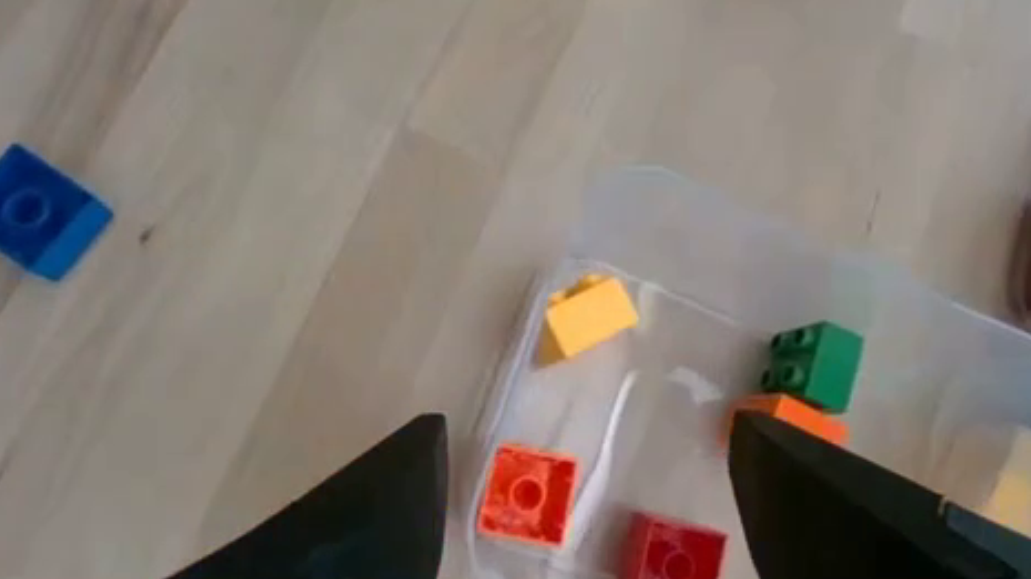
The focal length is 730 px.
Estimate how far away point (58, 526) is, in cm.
24.7
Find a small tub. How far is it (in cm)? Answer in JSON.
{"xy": [965, 382], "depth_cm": 32.8}
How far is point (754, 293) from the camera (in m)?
0.29
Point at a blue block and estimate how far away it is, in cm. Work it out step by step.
Position in the image: (29, 209)
Opposite edges: (5, 254), (60, 171)
Size in pixels = √((60 - 5)² + (254 - 171)²) = 100 px
Physical size ≈ 3.2 cm
Distance = focal length × physical size / size in pixels = 730 × 3.2 / 100 = 23.4 cm
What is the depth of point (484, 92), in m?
0.30
